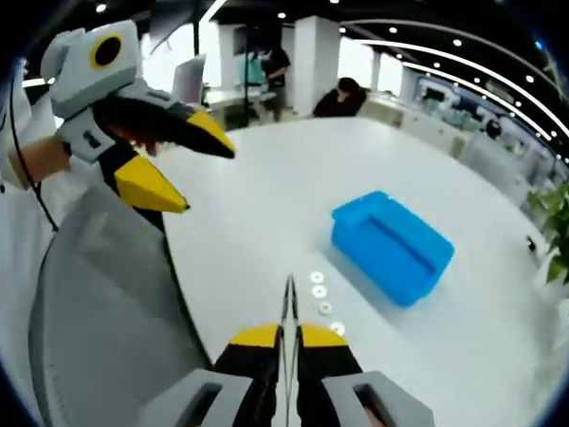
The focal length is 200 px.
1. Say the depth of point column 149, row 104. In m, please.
0.11
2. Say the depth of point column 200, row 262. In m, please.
0.27
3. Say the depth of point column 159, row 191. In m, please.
0.09
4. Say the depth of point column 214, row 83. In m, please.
3.50
